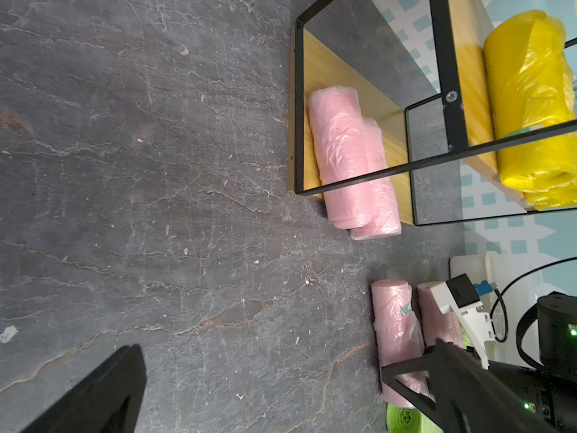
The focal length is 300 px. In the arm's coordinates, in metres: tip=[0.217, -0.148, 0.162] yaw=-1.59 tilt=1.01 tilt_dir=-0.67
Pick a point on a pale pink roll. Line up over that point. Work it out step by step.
Pale pink roll: pixel (334, 102)
Where the gripper would land: (129, 324)
Gap right in the image ≈ 0.166 m
Gap up in the image ≈ 0.202 m
Image right, in the arm's axes = (cos(yaw), sin(yaw)) = (cos(-1.59), sin(-1.59)) = (-0.019, -1.000)
Image up, in the arm's axes = (-sin(yaw), cos(yaw)) = (1.000, -0.019)
Move = gap right · image right + gap up · image up = 0.166 · (-0.019, -1.000) + 0.202 · (1.000, -0.019) = (0.199, -0.170) m
Goal = tip + move = (0.217, -0.148) + (0.199, -0.170) = (0.416, -0.318) m
Distance to move = √(0.199² + (-0.170)²) = 0.262 m
Lined up already (within 0.02 m)? 0.262 ≥ 0.02, so no
